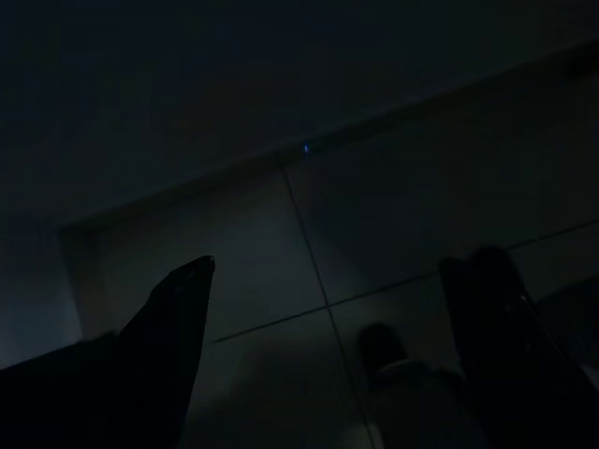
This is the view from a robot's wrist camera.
> distance the surface at (317, 338) and the surface at (329, 293)
Give it in centimetres. Roughly is fine.
I get 8 cm.
> What's the distance from my viewpoint to the surface at (242, 379)? Give it in centimetres. Roughly is fine.
Its depth is about 64 cm.
> Estimate how far from the lens the surface at (320, 142) is. Give it in centimetres. Roughly is fine.
The surface at (320, 142) sits about 63 cm away.
> Tell me the distance from the viewpoint to the surface at (299, 358). Give it in centimetres. Roughly is fine.
The camera is 64 cm from the surface at (299, 358).
> Check whether the distance from the camera to the surface at (317, 338) exceeds 40 cm.
Yes
> Tell me how far into the scene the surface at (329, 293) sits, measured from the camera. Give it in centimetres. Roughly is fine.
About 65 cm.
